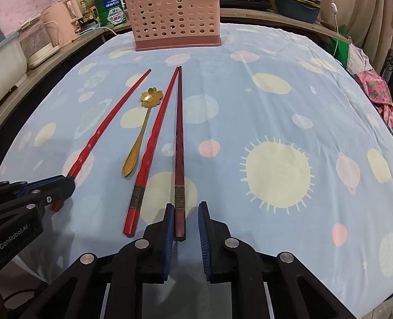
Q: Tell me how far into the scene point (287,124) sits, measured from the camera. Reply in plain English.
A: Along the camera's viewing axis, point (287,124) is 17 cm out.
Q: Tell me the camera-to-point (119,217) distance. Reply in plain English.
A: From the lens, point (119,217) is about 12 cm away.
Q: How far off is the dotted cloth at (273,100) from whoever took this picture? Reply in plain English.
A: In camera coordinates, the dotted cloth at (273,100) has a depth of 19 cm.
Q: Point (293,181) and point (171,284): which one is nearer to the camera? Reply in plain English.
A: Checking point (293,181) against point (171,284), the one with less depth is point (171,284).
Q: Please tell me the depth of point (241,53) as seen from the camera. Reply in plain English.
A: From the lens, point (241,53) is about 27 cm away.
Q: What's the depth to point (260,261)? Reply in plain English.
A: Seen from the camera, point (260,261) lies at a depth of 7 cm.
